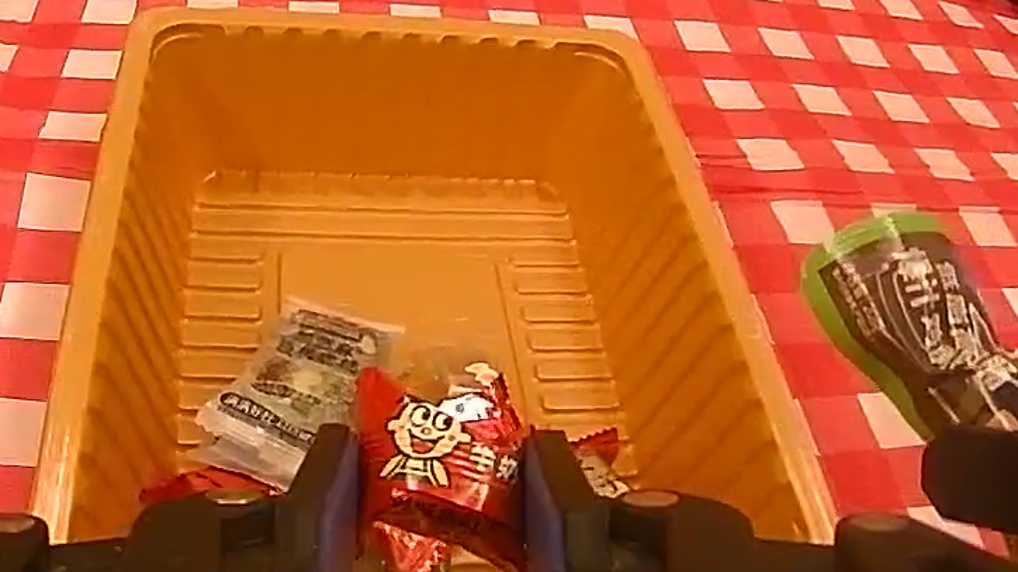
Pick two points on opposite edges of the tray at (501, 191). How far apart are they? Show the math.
True size ≈ 21.6 cm
Edges: (72, 274), (740, 274)
Apparent size = 740 − 72 = 668 px
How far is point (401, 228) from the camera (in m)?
0.43
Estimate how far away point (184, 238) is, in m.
0.40
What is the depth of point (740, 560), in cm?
8.8
